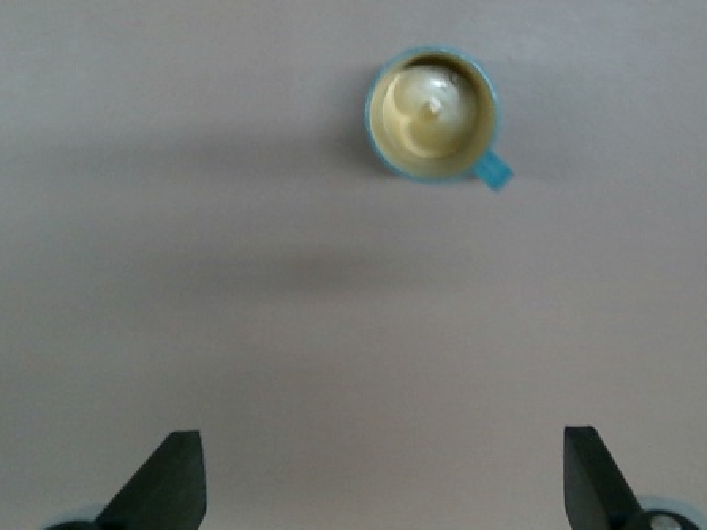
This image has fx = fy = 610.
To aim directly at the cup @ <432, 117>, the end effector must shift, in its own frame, up.
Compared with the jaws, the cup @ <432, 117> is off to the right.
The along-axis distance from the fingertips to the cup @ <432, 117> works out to 12.4 inches.
